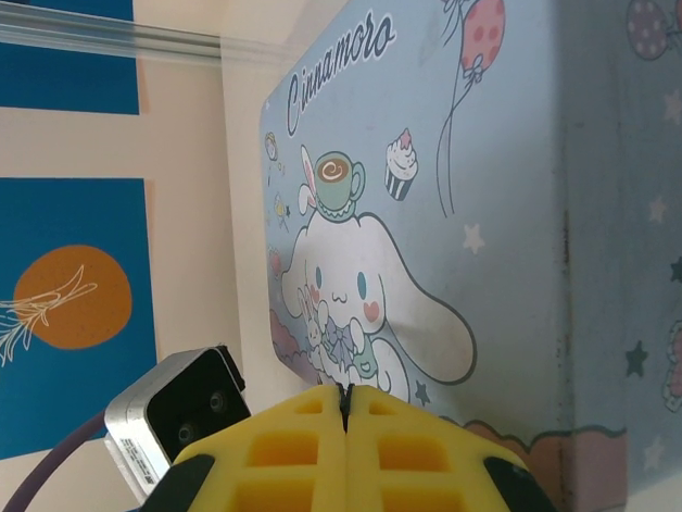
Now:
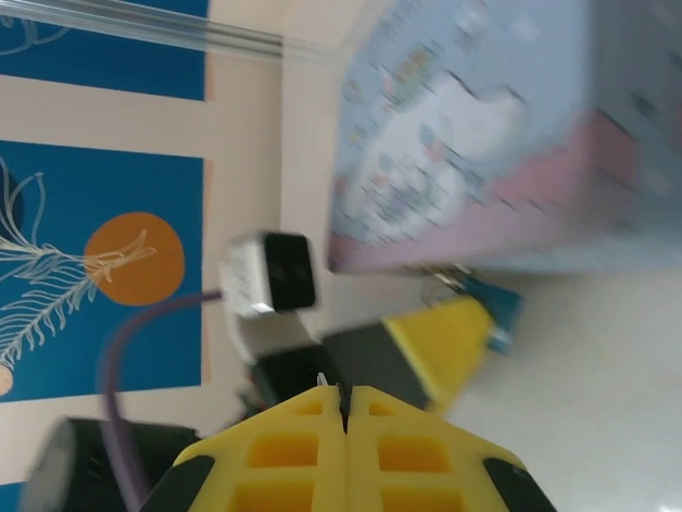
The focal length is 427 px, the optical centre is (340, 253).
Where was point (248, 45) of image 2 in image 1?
[183, 48]
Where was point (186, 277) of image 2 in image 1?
[134, 311]
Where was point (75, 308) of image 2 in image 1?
[8, 359]
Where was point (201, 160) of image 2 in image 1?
[141, 181]
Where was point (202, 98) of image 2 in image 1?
[136, 111]
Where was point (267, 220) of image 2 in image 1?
[219, 239]
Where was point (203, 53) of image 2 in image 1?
[134, 60]
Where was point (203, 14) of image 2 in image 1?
[130, 16]
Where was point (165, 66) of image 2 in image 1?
[90, 78]
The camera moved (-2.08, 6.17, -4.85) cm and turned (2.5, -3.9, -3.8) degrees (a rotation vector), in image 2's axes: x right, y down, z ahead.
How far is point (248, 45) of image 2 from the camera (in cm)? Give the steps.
Same point in image 1: (183, 48)
Lens distortion: small
Without the rotation = (183, 48) rotated by (-2.5, 3.9, 3.8) degrees = (231, 66)
Disparity in y = 66 - 45 = 21 px
Pixels from centre = 66 - 253 = -187 px
Depth = (focal length * move down - pixels from centre * move ahead) / disparity = (427 * 6.17 - (-187) * (-4.85)) / 21 = (2634.59 - 906.95) / 21 = 1727.64 / 21 = 82.3 cm
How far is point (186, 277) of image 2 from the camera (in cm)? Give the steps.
Same point in image 1: (134, 311)
Lens distortion: small
Without the rotation = (134, 311) rotated by (-2.5, 3.9, 3.8) degrees = (164, 316)
Disparity in y = 316 - 277 = 39 px
Pixels from centre = 316 - 253 = 63 px
Depth = (focal length * move down - pixels from centre * move ahead) / disparity = (427 * 6.17 - 63 * (-4.85)) / 39 = (2634.59 - (-305.55)) / 39 = 2940.14 / 39 = 75.4 cm
